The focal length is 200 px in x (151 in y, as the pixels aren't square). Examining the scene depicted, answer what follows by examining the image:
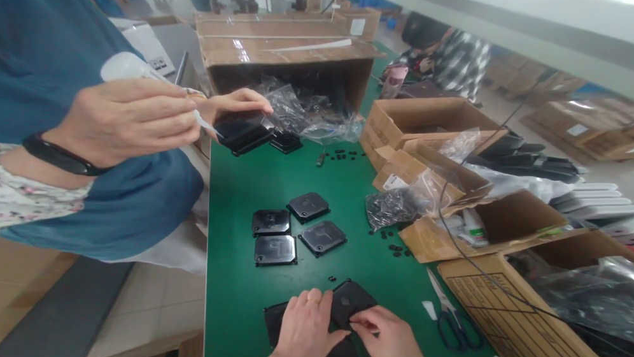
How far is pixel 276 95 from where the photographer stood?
30.01 inches

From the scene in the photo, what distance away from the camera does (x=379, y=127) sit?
639mm

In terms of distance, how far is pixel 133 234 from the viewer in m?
0.414

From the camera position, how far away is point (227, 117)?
0.338 m

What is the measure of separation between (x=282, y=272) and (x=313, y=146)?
55.4 centimetres

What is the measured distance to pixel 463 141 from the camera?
54.9 centimetres

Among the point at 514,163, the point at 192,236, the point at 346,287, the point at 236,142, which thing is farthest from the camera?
the point at 514,163

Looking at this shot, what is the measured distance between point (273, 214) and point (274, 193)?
0.377 feet

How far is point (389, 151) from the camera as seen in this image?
1.757 ft

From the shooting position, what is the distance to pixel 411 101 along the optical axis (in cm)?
70.9

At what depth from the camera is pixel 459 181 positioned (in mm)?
490

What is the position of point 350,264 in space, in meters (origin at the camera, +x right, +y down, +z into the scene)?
(0.077, 0.268, 0.440)

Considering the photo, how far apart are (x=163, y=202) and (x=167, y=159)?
12.5cm

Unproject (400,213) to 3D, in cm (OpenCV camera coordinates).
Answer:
(19.6, 11.2, 47.1)

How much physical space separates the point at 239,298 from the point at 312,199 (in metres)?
0.324

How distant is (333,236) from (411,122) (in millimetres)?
605

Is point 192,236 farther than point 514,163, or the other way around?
point 514,163

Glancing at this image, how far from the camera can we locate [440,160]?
1.658 feet

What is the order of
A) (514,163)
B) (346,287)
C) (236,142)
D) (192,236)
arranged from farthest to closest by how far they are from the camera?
(514,163), (192,236), (346,287), (236,142)

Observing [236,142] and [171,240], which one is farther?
[171,240]

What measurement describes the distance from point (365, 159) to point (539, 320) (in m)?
0.602

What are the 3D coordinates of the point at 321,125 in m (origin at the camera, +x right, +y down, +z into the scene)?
(0.015, -0.234, 0.738)
